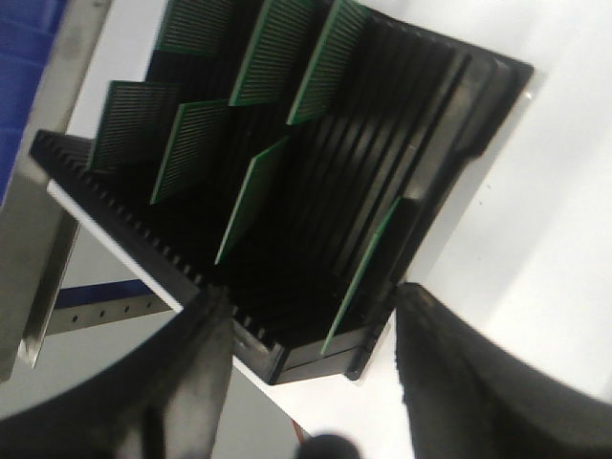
Do you think point (257,343) or point (115,383) is closer to the camera? Tell me briefly. Should be point (115,383).
what is distance of point (431,219) to the camera
Tell me briefly. That's 25.1cm.
depth from camera for point (460,247)
Tell me briefly. Somewhere near 26.0cm.
Any idea how far point (493,280) is from point (115,383)? Tell me briefly. I get 21.8cm.
Compare point (493,280) with point (495,397): which one is closer to the camera? Tell me briefly. Point (495,397), I think.
Where along the depth axis is point (141,105), counting from the camera? Tell me briefly. 31.0cm or so.
Please estimate how far point (431,219) lies from point (257,343). Tell me briefly. My estimate is 11.1cm.
need distance point (460,247) to point (495,397)
Tell me briefly. About 20.0cm, straight-line.
